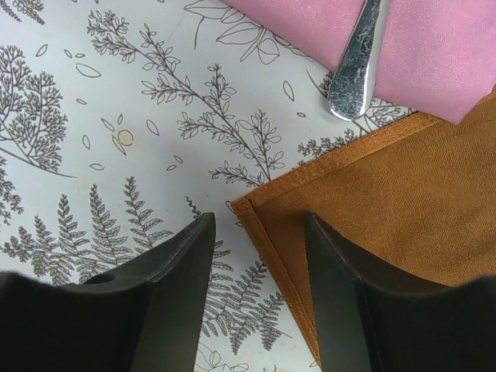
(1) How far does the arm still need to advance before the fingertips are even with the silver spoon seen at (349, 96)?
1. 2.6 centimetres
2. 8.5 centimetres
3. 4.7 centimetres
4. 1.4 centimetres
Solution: 1. 2.6 centimetres
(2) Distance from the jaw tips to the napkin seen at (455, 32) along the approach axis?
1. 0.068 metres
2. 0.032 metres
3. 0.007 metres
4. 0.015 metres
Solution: 2. 0.032 metres
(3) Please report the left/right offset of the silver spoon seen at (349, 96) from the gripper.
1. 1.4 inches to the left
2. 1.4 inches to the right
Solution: 2. 1.4 inches to the right
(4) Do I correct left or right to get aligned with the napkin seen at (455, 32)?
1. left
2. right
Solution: 2. right
